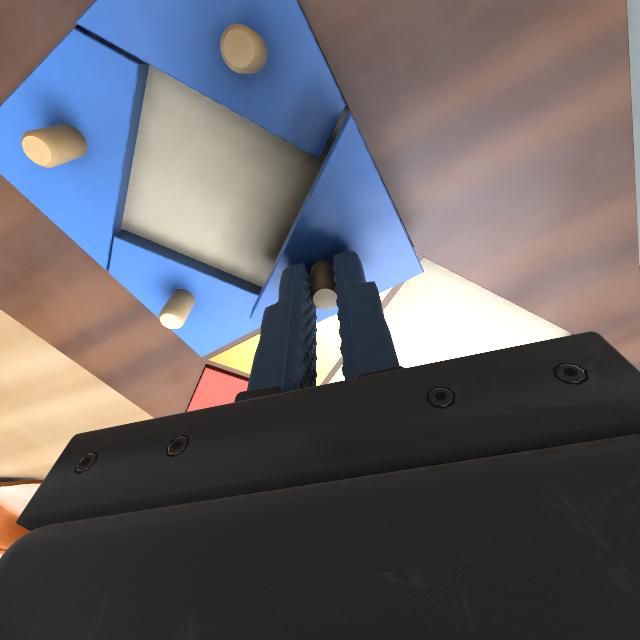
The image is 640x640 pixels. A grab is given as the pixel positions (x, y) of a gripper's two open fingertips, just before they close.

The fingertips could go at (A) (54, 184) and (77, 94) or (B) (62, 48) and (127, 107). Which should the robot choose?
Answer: A

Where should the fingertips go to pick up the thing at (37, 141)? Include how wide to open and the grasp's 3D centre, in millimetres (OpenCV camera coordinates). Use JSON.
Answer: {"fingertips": [[35, 93], [90, 185]], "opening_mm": 35, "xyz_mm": [-107, -75, 142]}

